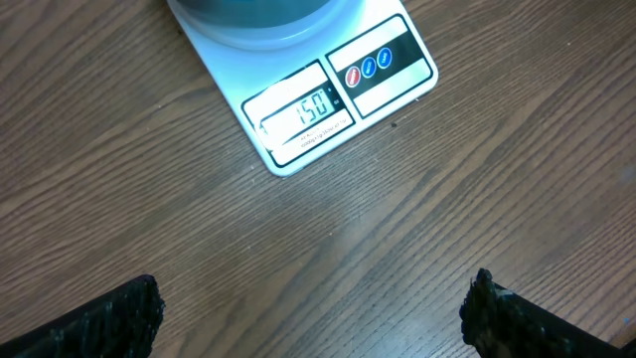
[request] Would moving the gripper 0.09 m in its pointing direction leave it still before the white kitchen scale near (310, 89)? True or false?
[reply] true
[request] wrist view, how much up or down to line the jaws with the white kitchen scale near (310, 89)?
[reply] Just 0.026 m up.
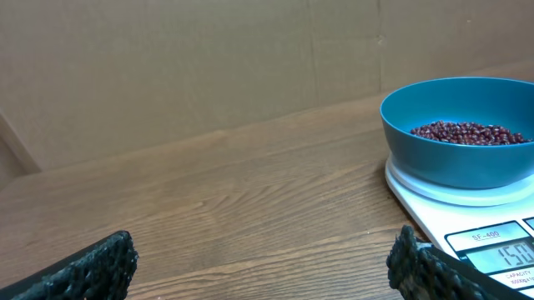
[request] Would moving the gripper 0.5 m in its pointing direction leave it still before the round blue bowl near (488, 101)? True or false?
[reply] false
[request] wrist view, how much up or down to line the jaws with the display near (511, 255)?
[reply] Just 0.107 m down.
